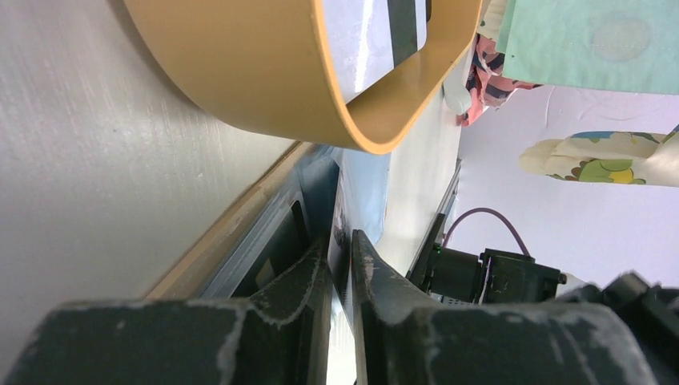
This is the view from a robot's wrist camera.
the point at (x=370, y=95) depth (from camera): 4.3 inches
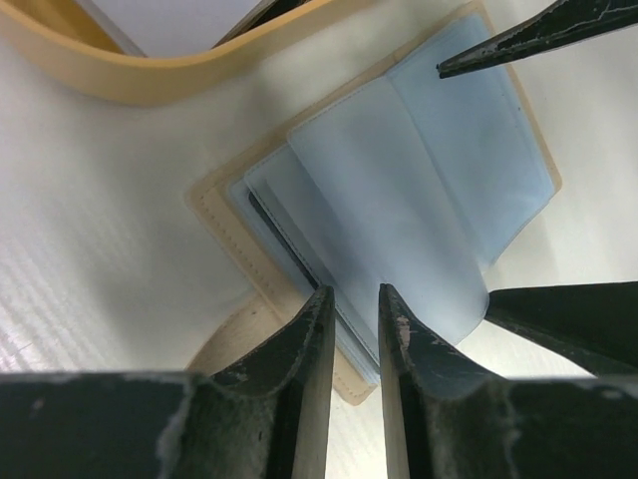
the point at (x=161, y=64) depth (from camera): 4.0 inches
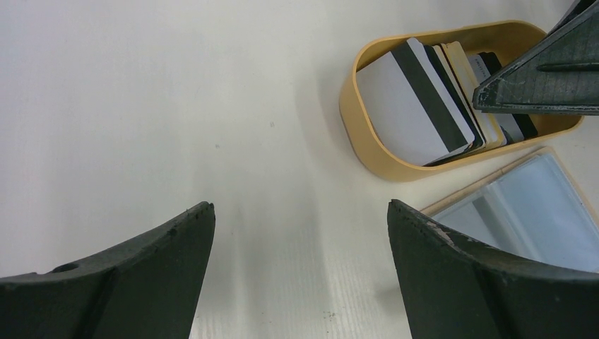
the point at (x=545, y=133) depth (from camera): 9.9 inches
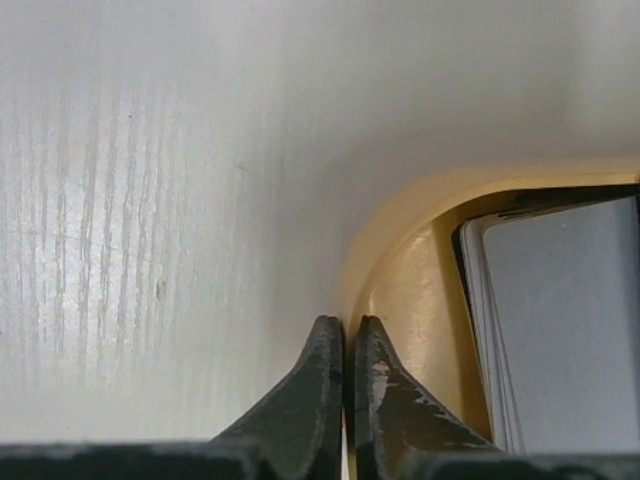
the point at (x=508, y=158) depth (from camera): 6.5 inches
